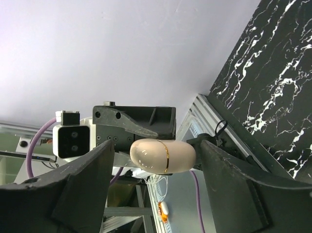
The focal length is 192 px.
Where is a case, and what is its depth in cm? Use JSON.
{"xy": [162, 156], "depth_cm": 12.9}
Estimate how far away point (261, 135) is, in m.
0.47
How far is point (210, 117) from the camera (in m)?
0.66
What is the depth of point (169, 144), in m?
0.14
